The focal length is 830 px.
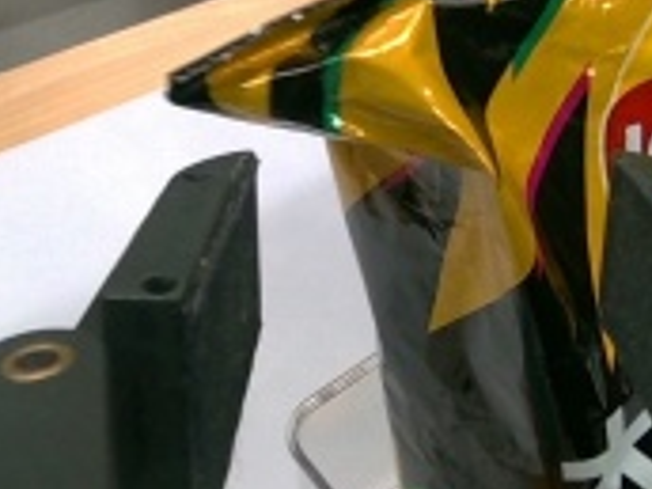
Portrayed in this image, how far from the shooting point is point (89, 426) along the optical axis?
63 mm

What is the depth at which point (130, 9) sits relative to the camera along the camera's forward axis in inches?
64.49

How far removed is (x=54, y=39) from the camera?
1551 mm

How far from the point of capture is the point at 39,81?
452 millimetres

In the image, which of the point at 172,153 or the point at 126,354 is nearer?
the point at 126,354

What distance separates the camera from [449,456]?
154 mm

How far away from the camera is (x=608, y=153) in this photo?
0.365 feet

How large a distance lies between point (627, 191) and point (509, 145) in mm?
15

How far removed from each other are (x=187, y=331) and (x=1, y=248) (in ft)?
0.955

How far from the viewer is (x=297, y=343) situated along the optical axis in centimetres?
30.6

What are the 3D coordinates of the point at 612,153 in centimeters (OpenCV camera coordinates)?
(4.0, -1.3, 11.2)

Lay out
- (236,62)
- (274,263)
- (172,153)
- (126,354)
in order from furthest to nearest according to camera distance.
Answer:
1. (172,153)
2. (274,263)
3. (236,62)
4. (126,354)

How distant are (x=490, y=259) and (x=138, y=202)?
0.272 metres

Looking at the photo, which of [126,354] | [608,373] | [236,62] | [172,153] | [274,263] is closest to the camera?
[126,354]

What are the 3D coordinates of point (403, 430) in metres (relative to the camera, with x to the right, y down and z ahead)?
(0.015, 0.036, 0.164)

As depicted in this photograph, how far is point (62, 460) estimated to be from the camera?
0.198 feet

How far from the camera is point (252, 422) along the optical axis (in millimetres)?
284

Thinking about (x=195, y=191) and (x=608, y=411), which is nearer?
(x=195, y=191)

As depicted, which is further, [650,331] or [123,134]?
[123,134]

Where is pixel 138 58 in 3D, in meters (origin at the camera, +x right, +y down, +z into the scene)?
(-0.107, -0.107, 0.467)

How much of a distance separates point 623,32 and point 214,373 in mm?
71
